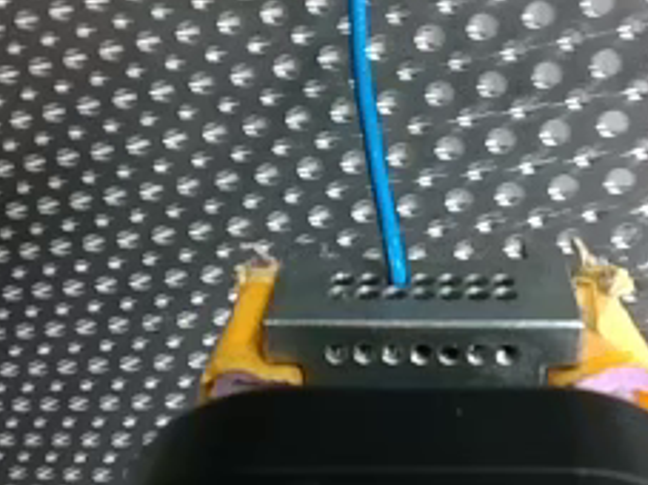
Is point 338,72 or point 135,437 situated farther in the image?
point 135,437

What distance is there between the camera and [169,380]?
16.12 inches

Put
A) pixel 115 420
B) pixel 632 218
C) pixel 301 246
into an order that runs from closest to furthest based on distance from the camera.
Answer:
pixel 632 218
pixel 301 246
pixel 115 420

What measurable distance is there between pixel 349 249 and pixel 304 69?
0.236 feet

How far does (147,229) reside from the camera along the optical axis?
0.388 m

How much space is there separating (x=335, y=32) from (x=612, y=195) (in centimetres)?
11.7

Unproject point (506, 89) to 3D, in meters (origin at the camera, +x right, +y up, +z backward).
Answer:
(0.063, 0.053, -0.295)

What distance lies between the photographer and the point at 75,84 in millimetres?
383

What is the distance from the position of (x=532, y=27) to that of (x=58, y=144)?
21.9 cm

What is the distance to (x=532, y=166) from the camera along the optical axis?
29.8 centimetres

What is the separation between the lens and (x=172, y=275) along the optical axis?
0.391m

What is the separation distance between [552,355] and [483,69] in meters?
0.205

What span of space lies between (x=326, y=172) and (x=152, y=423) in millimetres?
165

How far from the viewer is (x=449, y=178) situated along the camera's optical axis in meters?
0.315

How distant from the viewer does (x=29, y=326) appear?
1.451ft

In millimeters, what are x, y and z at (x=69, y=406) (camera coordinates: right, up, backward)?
(-125, -82, -446)

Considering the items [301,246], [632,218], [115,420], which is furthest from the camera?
[115,420]

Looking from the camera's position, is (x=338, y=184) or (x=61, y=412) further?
(x=61, y=412)

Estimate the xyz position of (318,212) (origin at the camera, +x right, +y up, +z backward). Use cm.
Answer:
(-0.2, 1.2, -34.7)

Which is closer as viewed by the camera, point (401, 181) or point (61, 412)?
point (401, 181)

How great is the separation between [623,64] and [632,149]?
2.8 centimetres

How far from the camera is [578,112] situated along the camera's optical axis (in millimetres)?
285

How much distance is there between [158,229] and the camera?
386 millimetres
